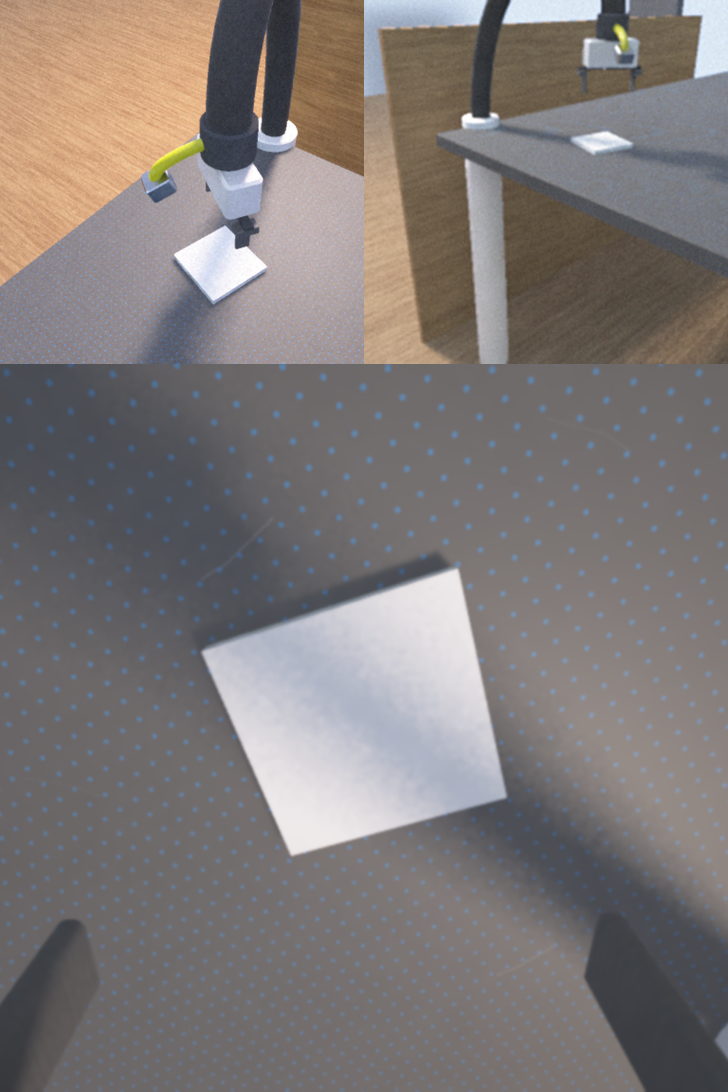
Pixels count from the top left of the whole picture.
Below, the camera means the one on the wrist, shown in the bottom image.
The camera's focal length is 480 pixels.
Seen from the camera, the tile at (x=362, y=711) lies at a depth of 187 millimeters.
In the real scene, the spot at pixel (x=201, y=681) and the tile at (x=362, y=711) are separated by 65 millimeters, point to point.
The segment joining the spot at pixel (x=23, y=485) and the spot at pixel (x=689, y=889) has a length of 326 millimeters.
